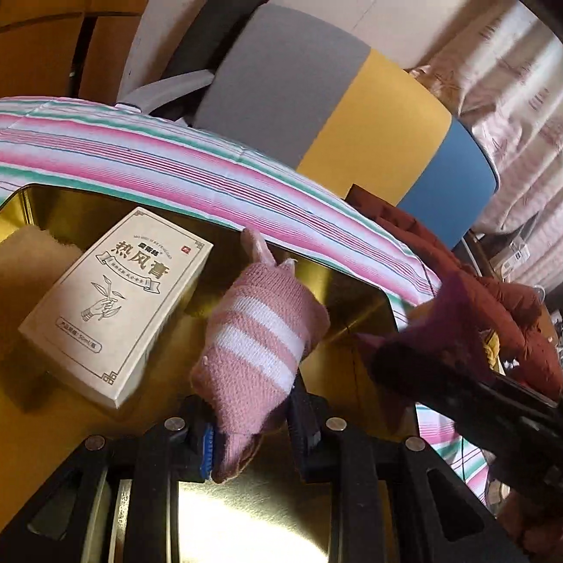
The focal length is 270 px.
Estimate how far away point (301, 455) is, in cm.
7.0
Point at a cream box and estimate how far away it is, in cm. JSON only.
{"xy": [95, 327], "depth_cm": 8.6}
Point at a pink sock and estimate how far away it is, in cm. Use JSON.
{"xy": [268, 321], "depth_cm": 9.5}
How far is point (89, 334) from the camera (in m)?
0.084
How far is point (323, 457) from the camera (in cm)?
6.9
